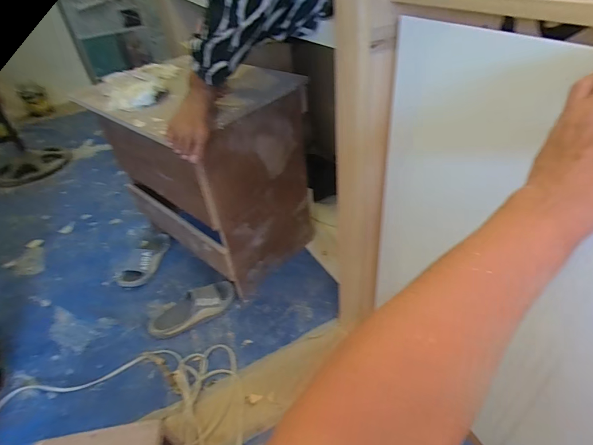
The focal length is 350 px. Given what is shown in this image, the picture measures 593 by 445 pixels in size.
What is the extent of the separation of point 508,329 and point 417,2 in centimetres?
47.6

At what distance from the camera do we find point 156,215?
4.605 ft

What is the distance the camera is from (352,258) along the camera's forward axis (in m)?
0.836

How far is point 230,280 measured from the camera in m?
1.106

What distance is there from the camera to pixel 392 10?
0.549 meters

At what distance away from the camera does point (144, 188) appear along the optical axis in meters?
1.366

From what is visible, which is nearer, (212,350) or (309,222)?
(212,350)

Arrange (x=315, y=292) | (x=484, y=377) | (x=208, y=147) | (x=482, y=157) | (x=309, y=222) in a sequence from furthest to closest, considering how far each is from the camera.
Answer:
(x=309, y=222) → (x=315, y=292) → (x=208, y=147) → (x=482, y=157) → (x=484, y=377)

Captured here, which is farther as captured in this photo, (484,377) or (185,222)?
(185,222)

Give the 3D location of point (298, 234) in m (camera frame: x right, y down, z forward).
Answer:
(0.006, 0.042, 1.278)

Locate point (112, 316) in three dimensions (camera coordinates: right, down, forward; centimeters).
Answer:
(-60.4, 30.7, 116.3)

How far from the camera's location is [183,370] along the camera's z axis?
979 millimetres

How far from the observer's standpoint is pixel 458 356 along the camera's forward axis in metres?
0.228

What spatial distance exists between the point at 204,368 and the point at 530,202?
93.4 centimetres

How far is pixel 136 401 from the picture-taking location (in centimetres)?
94.6

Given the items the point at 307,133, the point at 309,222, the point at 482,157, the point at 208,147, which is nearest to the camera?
the point at 482,157

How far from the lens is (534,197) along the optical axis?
0.284m

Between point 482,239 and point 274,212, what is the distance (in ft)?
2.869

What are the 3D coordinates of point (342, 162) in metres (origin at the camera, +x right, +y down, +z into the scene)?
(0.093, -0.122, 0.714)

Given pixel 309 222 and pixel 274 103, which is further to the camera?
pixel 309 222

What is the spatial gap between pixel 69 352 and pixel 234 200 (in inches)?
27.81

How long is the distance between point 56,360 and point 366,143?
1.090 m

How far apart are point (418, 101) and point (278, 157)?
492 mm
